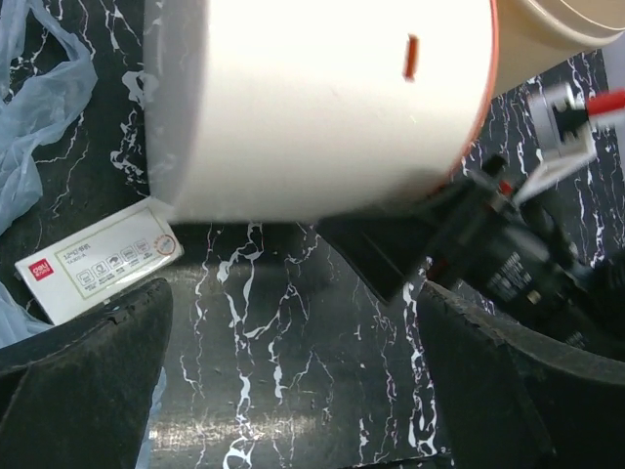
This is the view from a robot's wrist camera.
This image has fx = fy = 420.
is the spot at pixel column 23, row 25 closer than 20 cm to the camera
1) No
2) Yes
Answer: 1) No
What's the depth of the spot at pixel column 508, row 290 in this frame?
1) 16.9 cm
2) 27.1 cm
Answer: 2) 27.1 cm
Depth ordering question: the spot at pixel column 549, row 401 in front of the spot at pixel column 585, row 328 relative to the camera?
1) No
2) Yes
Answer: 2) Yes
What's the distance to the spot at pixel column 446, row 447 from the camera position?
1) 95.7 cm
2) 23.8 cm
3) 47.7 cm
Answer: 3) 47.7 cm
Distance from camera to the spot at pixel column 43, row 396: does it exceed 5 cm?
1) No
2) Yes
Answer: 2) Yes
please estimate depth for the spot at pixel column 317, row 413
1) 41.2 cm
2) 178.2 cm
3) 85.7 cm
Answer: 1) 41.2 cm
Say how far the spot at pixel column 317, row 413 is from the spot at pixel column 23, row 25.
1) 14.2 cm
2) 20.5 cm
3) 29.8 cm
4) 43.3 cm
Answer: 4) 43.3 cm
